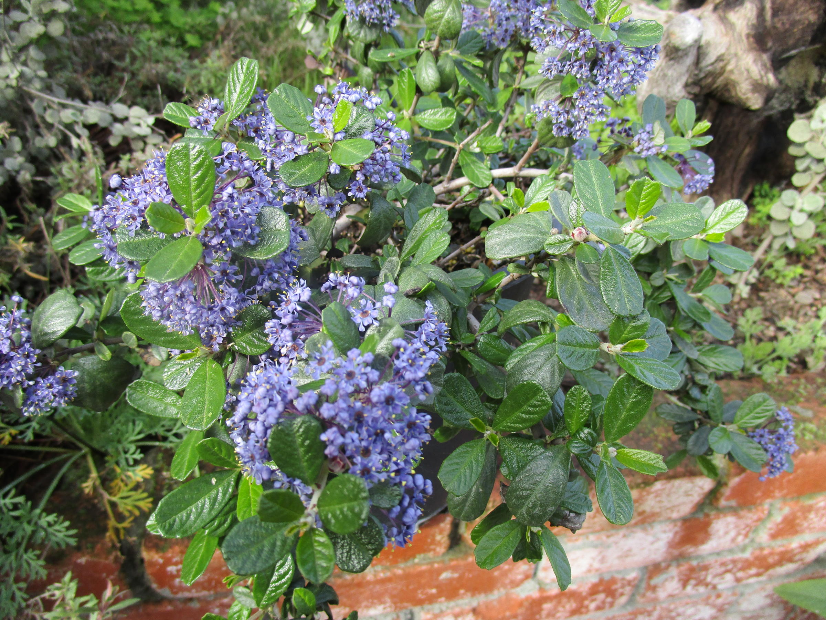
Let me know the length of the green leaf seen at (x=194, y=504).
4.2 centimetres
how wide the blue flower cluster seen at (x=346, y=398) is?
8.7 centimetres
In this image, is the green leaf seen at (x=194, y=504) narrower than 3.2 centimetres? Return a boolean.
true
